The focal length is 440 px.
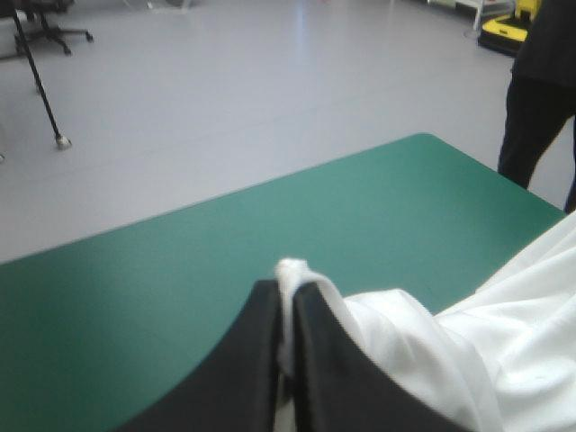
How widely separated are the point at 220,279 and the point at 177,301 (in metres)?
0.074

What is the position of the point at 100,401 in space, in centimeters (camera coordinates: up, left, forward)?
(-25.5, 22.5, 55.1)

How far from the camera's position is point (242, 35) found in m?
4.322

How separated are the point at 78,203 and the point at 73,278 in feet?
5.355

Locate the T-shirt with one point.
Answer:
(450, 342)

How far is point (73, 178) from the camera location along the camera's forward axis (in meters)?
2.381

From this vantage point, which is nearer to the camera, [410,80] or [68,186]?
[68,186]

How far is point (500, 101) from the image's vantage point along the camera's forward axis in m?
3.138

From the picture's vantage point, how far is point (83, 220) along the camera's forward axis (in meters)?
2.096

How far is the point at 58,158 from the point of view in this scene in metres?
2.544

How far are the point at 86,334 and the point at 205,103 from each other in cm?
264.4

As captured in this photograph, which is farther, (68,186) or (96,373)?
(68,186)

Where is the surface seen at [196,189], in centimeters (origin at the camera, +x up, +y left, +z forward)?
(2.3, 45.2, 229.2)

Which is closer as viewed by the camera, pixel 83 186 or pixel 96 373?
pixel 96 373

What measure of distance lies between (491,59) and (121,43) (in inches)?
129.46

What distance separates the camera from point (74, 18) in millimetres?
4807

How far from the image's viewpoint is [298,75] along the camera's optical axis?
3526 mm

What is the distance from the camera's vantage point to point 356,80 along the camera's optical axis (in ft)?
11.295
